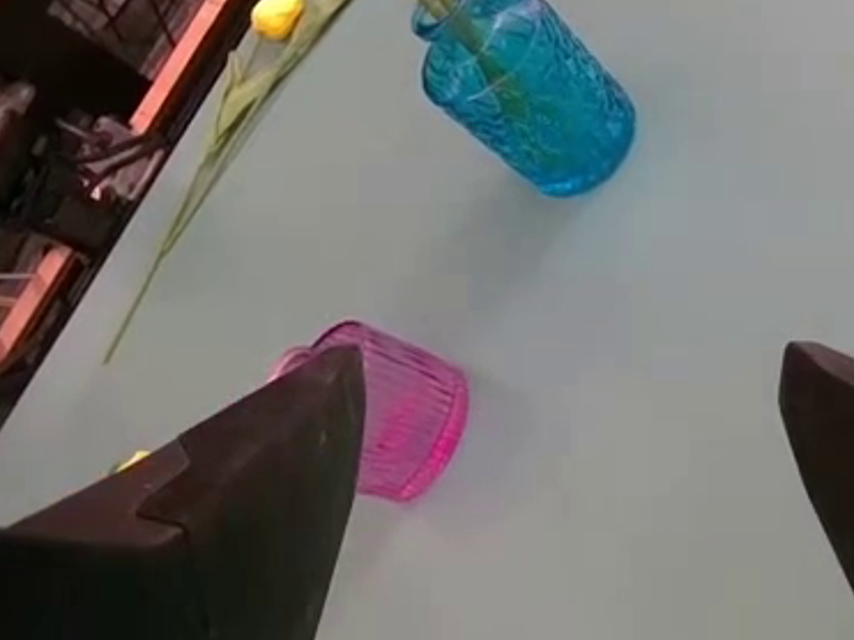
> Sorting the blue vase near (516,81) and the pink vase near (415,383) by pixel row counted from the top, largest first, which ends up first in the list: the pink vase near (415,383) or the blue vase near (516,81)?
the pink vase
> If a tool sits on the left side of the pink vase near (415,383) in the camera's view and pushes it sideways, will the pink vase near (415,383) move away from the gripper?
no
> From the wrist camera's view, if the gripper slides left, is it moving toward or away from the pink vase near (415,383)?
toward
